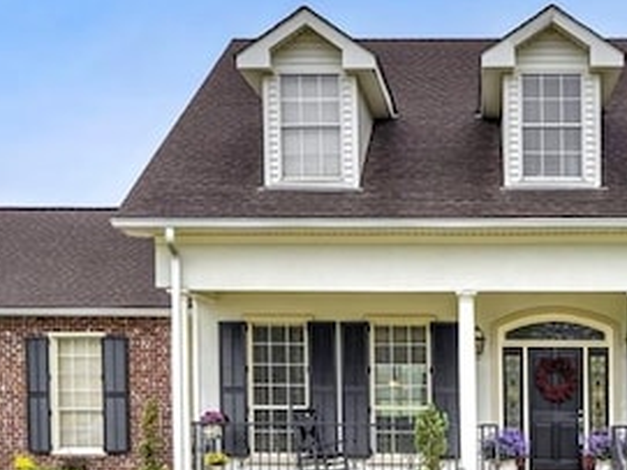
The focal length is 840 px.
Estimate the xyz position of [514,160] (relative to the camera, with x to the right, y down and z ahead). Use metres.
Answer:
(2.98, -1.12, 12.31)

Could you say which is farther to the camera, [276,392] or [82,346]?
[82,346]

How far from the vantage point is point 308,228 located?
39.1 ft

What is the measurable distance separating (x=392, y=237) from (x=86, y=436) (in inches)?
322

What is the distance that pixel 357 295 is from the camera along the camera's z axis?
13.6m

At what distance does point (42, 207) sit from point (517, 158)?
480 inches

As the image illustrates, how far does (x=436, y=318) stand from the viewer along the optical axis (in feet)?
43.5

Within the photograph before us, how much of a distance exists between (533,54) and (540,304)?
12.5ft

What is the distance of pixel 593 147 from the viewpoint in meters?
12.1

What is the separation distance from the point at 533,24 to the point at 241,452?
8.01m

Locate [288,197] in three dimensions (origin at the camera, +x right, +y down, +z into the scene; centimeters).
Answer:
(-33, -53, 1263)

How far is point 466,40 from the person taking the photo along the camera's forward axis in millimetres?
17088

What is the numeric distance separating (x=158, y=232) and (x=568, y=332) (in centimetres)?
635

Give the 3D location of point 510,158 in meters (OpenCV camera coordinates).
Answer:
(2.91, -1.16, 12.33)

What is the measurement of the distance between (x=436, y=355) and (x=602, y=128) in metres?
4.65

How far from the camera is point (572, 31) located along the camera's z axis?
473 inches

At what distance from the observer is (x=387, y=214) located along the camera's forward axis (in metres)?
11.8

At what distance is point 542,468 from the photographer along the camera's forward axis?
1265cm

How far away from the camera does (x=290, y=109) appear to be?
13146mm
